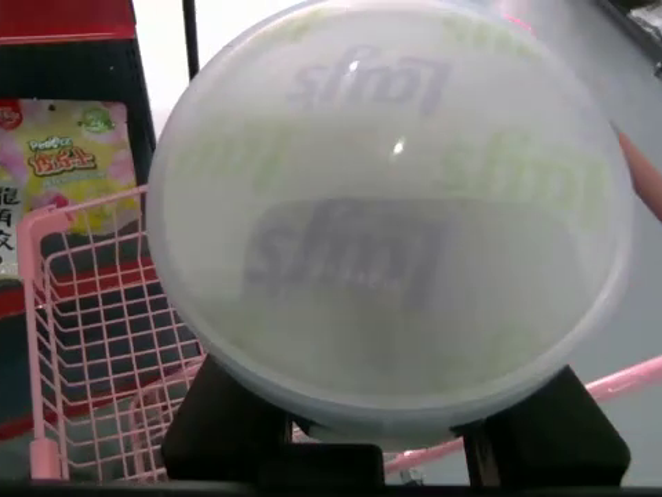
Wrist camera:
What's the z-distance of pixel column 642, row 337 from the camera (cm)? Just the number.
144.1
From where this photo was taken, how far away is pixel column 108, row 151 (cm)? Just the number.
59.9
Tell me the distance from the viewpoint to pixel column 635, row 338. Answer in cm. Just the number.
142.9
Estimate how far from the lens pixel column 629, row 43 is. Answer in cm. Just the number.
250.3
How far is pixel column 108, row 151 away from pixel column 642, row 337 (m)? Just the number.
1.594
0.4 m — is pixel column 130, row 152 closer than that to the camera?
No
